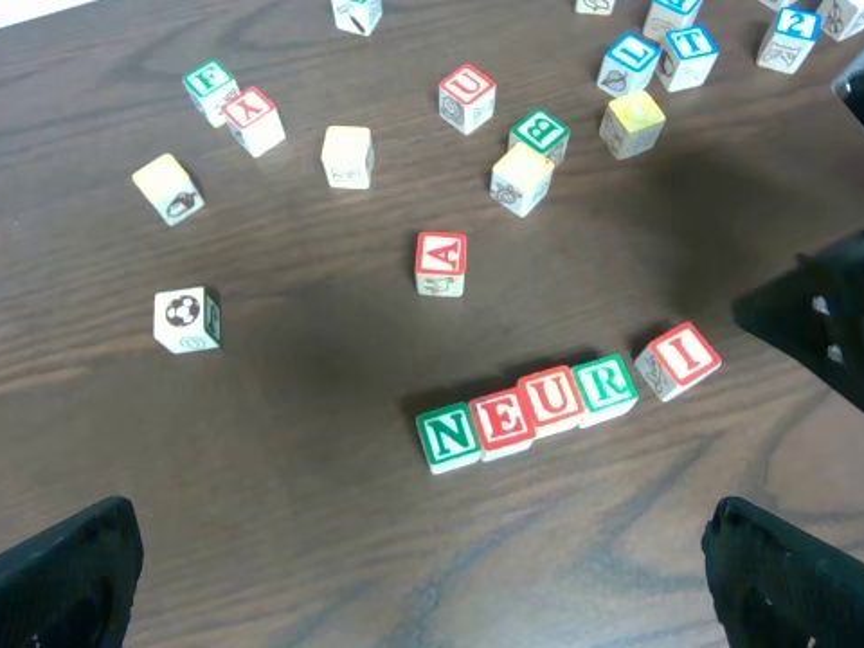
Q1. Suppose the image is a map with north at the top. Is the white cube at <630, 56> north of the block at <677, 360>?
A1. yes

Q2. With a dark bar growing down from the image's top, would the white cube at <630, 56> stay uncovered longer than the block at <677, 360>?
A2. no

